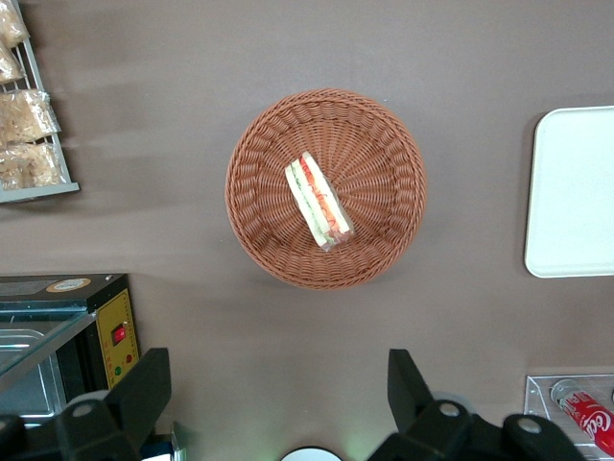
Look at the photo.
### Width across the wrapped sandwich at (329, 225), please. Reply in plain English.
About 5.4 cm across.

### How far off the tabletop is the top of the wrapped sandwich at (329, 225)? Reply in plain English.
Its top is 12.9 cm up.

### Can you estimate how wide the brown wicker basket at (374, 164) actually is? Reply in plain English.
29.0 cm wide.

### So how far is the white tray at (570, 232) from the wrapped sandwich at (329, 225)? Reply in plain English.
That's roughly 41.0 cm.

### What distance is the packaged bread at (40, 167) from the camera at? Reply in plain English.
Its depth is about 57.8 cm.

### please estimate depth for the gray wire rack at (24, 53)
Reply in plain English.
It's 56.1 cm away.

